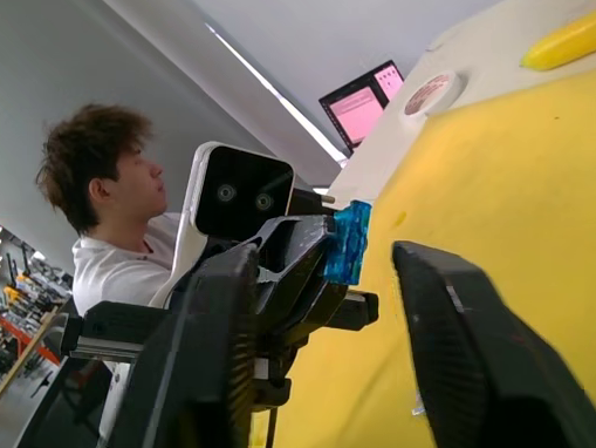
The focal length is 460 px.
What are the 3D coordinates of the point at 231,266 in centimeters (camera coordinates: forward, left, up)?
(8.3, 1.2, -0.8)

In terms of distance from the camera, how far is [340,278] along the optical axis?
0.118 metres

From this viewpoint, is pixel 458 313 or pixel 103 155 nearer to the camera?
pixel 458 313

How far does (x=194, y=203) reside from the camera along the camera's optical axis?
0.217 metres

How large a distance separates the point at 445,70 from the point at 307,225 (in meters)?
0.721

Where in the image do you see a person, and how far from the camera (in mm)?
[114, 209], 882 mm

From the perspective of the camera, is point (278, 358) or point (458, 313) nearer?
point (458, 313)

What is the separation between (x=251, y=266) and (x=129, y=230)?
0.872m

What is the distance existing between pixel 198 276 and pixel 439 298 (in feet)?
0.132

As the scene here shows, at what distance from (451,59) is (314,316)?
0.744 meters

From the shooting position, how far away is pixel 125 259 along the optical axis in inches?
34.10

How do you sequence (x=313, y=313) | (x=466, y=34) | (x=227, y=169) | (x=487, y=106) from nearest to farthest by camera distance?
(x=313, y=313), (x=227, y=169), (x=487, y=106), (x=466, y=34)

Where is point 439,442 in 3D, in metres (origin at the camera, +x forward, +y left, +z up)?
(0.078, -0.023, -0.036)

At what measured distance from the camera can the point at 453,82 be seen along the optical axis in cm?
68.1

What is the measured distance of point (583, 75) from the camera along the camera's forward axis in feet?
1.419

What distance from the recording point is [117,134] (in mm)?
866

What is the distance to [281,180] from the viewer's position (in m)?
0.229

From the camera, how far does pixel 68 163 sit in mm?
855
